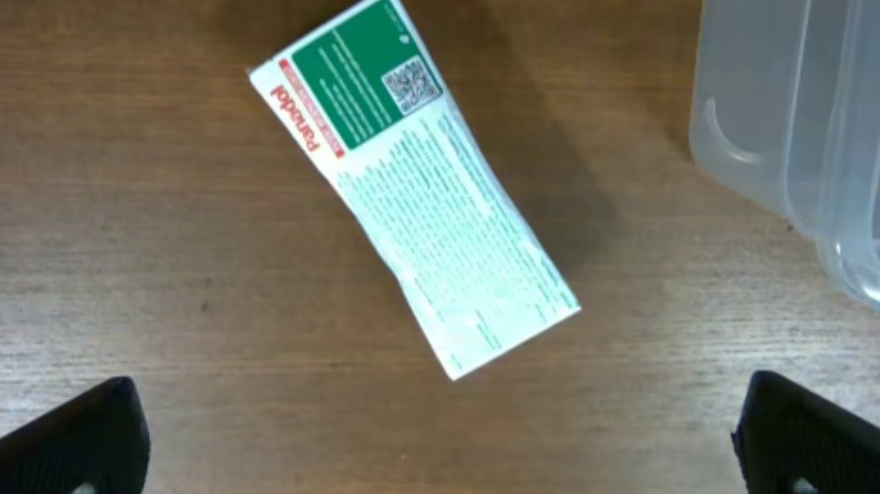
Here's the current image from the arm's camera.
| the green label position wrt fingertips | left: 2.5 cm; up: 2.4 cm; forward: 11.1 cm |
